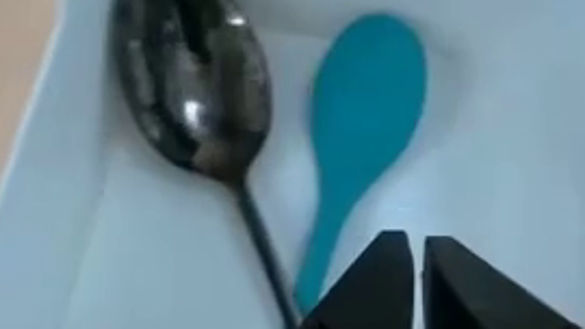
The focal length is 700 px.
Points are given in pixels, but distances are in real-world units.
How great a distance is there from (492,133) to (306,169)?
0.211ft

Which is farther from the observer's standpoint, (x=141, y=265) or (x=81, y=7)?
(x=141, y=265)

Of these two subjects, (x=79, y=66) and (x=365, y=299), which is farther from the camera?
(x=79, y=66)

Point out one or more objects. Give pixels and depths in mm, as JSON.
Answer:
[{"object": "teal spoon", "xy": [358, 130], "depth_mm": 226}, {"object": "dark metal spoon", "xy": [191, 96], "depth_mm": 211}]

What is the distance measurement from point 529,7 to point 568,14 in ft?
0.057

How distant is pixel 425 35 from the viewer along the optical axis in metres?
0.227

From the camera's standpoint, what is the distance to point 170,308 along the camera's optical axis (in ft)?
0.700

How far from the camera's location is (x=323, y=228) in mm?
219

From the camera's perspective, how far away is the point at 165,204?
0.225m

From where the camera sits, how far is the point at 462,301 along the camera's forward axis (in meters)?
0.078

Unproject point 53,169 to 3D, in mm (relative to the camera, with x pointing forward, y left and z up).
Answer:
(192, 63, -1)

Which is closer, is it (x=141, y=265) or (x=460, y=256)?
(x=460, y=256)

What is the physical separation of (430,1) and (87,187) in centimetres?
11.9

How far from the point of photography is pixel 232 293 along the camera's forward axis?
21.5cm

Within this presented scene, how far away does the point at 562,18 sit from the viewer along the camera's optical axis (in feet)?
0.622

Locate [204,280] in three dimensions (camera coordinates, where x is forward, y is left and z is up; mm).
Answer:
(216, 26, -35)

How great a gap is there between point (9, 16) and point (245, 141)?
0.104 m

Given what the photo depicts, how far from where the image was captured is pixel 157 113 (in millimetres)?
214
